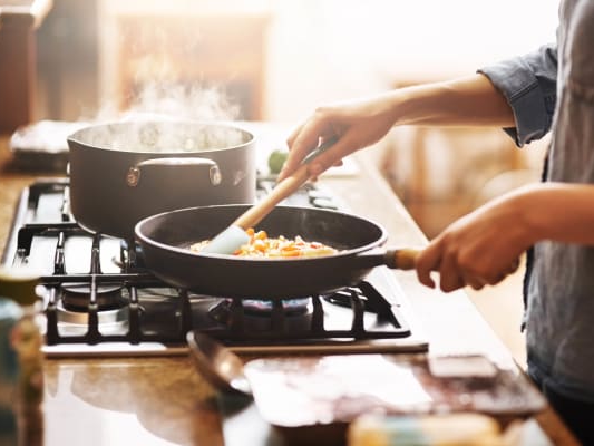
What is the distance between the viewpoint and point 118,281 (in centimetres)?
143

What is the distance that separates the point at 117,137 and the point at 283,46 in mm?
3782

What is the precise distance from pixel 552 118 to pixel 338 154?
359 millimetres

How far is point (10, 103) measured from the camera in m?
2.75

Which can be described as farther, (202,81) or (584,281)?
(202,81)

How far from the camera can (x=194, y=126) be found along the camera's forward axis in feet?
5.77

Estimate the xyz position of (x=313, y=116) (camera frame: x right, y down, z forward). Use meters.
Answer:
(0.03, -0.17, 1.52)

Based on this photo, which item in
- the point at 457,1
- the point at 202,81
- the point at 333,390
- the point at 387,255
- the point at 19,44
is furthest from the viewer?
the point at 457,1

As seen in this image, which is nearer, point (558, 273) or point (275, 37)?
point (558, 273)

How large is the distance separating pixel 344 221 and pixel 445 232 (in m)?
0.39

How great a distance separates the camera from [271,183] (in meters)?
2.16

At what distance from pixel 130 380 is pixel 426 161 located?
4176 millimetres

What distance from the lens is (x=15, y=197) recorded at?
7.03 feet

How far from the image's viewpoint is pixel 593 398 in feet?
4.12

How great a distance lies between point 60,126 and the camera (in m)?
2.57

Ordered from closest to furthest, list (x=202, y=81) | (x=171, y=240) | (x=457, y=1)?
(x=171, y=240), (x=202, y=81), (x=457, y=1)

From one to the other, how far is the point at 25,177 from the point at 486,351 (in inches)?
55.6

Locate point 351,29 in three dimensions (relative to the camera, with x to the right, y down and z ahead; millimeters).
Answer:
(313, -1108, 5443)

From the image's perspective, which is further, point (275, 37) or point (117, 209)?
point (275, 37)

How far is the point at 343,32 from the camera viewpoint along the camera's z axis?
5.46m

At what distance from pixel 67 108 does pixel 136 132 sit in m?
3.30

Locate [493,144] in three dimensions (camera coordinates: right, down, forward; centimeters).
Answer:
(106, -43, 515)

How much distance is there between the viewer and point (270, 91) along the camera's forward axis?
5.35 meters
